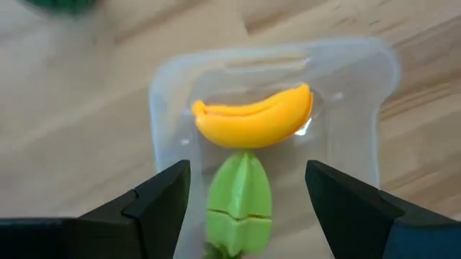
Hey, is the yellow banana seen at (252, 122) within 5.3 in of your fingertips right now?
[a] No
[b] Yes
[b]
